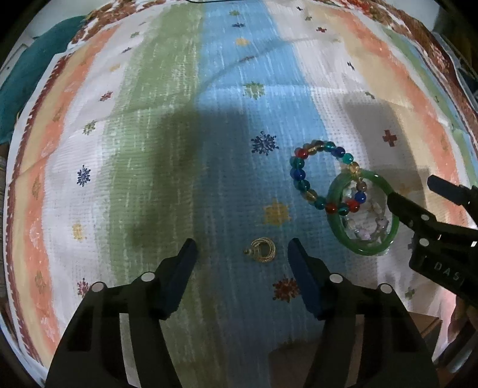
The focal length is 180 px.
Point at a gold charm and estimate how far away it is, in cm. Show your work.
Location: (254, 251)
Edge pixels: (254, 259), (271, 240)
Size in pixels = √((271 − 254)² + (259 − 240)²) = 25 px
Real size ≈ 1.9 cm
Depth = focal length × real size ÷ size in pixels = 180 × 1.9 ÷ 25 = 13.7 cm
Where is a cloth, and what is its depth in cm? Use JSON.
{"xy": [163, 131], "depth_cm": 14.9}
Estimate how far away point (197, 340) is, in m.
0.106
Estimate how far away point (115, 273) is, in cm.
11.8
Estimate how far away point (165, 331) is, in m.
0.106
